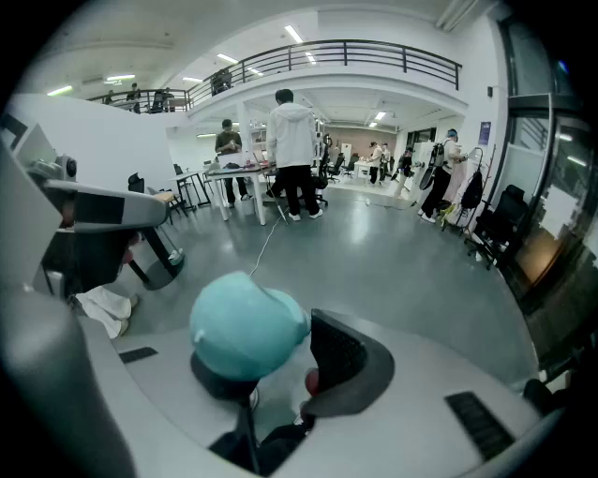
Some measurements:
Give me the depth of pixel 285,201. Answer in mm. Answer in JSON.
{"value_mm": 2616}
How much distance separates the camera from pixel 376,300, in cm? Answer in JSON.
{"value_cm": 99.3}
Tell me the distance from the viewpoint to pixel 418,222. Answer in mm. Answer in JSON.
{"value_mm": 2059}
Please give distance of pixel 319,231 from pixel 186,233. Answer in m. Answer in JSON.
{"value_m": 1.985}
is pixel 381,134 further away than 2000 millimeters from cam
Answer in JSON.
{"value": true}
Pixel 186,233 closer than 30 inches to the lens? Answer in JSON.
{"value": false}
